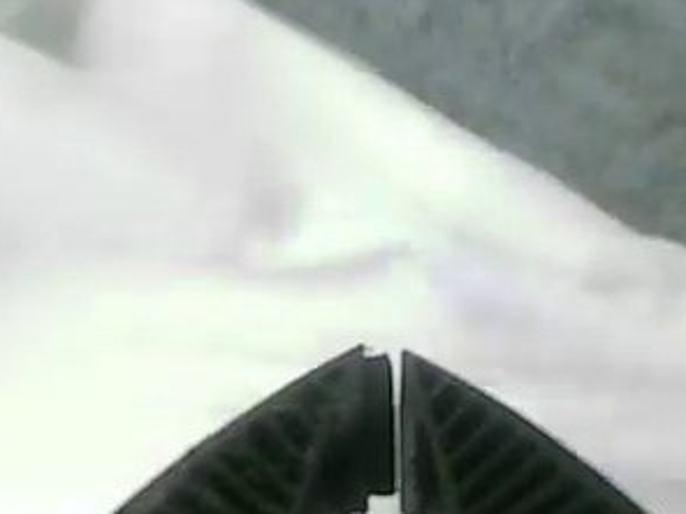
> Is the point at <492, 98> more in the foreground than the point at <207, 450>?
nope
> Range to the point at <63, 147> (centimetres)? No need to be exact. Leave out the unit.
15
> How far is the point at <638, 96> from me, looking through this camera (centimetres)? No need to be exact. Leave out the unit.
15
